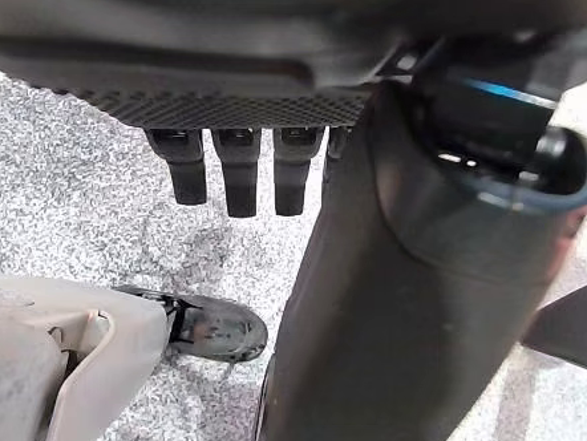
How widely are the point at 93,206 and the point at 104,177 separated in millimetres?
38

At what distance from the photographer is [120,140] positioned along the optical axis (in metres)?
0.489

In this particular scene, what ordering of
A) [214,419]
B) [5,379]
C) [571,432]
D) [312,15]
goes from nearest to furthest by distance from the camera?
[312,15] < [5,379] < [214,419] < [571,432]

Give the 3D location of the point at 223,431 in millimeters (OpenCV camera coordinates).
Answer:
(-77, 231, 426)

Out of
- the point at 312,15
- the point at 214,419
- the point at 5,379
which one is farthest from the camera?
the point at 214,419

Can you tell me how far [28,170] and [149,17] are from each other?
49.9 centimetres

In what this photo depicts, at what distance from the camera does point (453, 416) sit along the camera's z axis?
6.7cm

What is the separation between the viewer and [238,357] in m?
0.441

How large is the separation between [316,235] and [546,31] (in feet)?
0.133

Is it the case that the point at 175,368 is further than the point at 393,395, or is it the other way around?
the point at 175,368

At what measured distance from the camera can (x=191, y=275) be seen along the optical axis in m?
0.466

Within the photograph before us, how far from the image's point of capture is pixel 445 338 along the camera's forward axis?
59 mm

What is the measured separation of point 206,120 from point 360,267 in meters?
0.056

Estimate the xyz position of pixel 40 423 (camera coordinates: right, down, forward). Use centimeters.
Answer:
(-9.2, 7.3, 13.6)

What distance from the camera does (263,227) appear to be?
50.3 cm

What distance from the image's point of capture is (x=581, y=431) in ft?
1.767

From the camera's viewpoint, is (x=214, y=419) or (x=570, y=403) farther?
(x=570, y=403)

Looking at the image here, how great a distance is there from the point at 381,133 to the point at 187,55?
28 mm

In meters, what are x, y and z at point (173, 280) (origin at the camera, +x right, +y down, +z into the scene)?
(-0.141, 0.071, 0.459)

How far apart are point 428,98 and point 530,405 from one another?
610 mm

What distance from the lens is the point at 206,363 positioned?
443mm

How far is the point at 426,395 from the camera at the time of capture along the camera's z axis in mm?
65

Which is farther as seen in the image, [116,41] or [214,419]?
[214,419]
